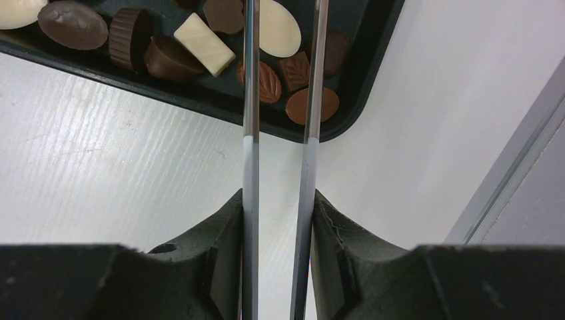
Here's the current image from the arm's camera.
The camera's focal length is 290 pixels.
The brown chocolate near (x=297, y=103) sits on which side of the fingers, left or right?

right

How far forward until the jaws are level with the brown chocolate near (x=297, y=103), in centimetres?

Approx. 6.6 centimetres.

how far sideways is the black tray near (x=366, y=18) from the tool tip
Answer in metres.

Best guess: 0.059 metres to the right.

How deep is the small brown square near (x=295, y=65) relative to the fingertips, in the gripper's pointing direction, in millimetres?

Something like 81 millimetres.

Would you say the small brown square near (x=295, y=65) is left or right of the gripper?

I'm going with right.

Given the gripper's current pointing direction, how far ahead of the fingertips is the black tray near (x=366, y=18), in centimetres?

Approximately 11.7 centimetres.

